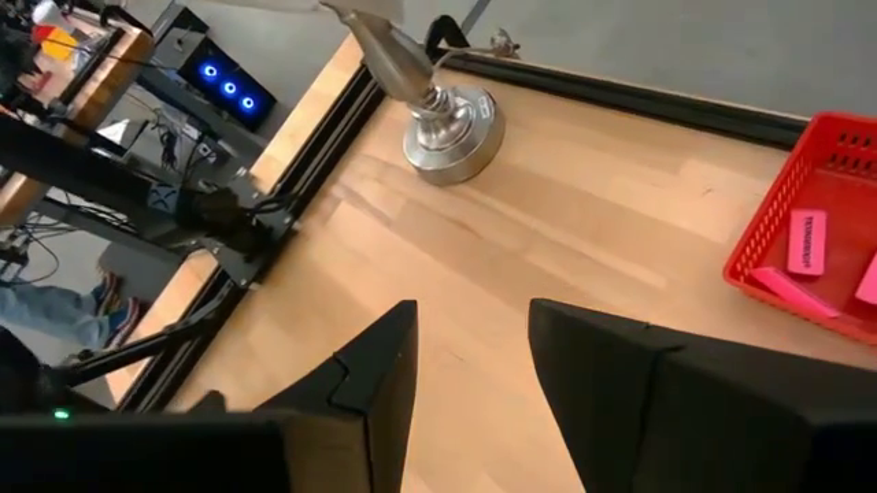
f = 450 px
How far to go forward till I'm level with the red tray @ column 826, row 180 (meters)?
0.257 m
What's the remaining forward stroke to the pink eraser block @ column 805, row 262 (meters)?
0.213 m
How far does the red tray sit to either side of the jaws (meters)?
right: 0.304 m
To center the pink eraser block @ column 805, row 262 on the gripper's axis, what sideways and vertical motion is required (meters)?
right: 0.268 m, down: 0.074 m
